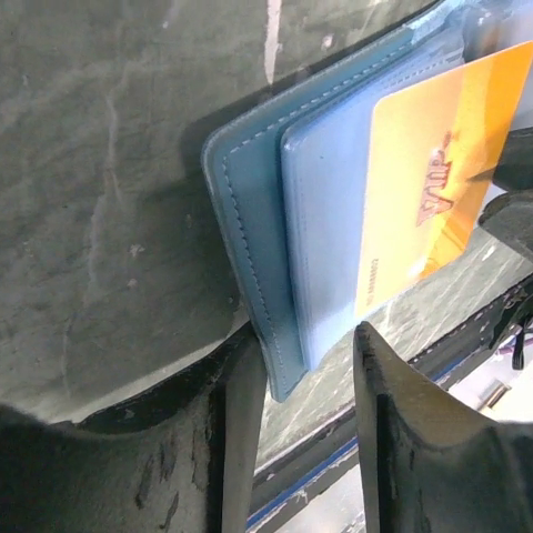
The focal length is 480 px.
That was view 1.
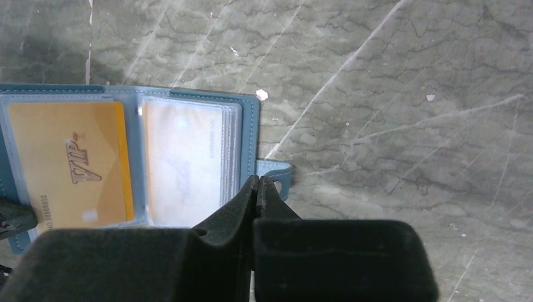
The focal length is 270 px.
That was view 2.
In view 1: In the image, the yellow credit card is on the right.
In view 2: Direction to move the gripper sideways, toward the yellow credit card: left.
